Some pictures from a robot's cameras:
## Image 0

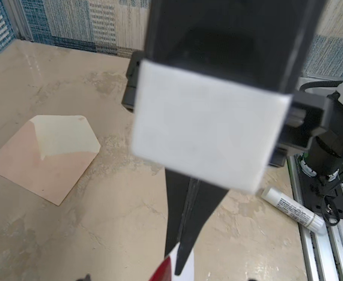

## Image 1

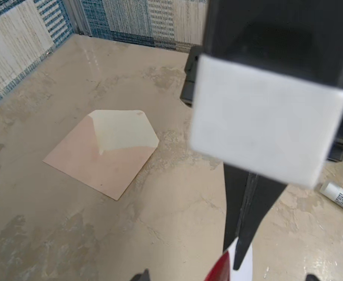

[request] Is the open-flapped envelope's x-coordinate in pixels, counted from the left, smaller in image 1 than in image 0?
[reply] No
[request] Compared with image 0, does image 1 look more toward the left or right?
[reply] Left
